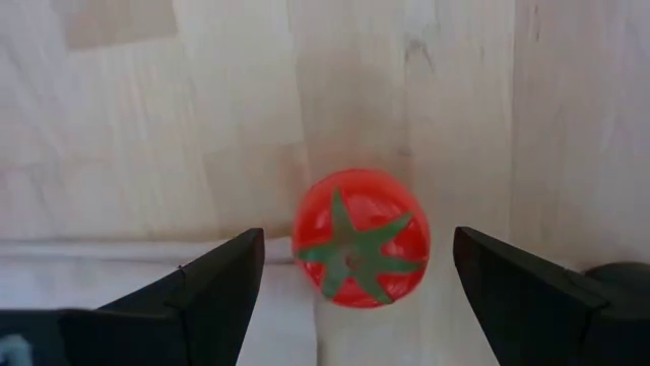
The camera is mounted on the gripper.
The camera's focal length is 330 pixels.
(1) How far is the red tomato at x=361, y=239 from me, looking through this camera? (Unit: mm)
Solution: 115
